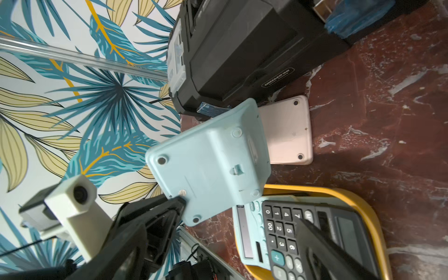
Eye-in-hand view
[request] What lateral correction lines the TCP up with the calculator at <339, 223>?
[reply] Right: 14.3 cm.
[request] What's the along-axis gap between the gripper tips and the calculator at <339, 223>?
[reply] 6.5 cm.
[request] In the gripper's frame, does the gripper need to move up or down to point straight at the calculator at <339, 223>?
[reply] Down.
